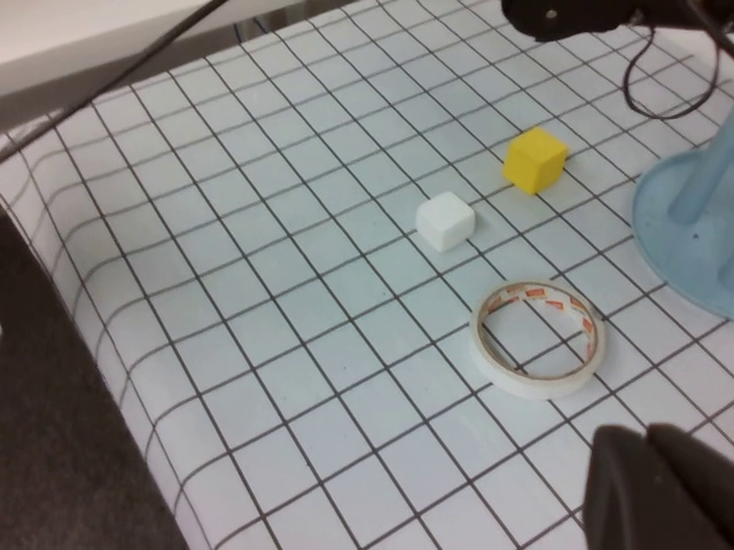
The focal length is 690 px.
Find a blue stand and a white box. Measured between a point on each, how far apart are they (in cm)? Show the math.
Blue stand: at (684, 197), depth ≈ 54.7 cm
White box: at (444, 218), depth ≈ 53.0 cm
Difference across the image ≈ 19.0 cm
Depth difference = 54.7 − 53.0 = 1.7 cm
Straight-line distance = √(difference across the image² + depth difference²) = √(19.0² + 1.7²) = 19.1 cm
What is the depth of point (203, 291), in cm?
52.2
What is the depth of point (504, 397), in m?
0.468
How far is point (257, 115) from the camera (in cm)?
64.7
